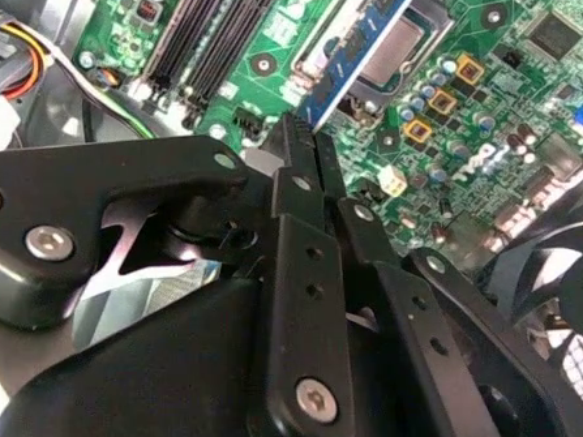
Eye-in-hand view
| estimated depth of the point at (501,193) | 28.8 centimetres. |
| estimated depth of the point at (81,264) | 7.3 centimetres. |
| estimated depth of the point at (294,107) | 25.6 centimetres. |
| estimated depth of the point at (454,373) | 8.6 centimetres. |
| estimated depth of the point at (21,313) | 7.0 centimetres. |
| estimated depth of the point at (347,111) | 25.3 centimetres. |
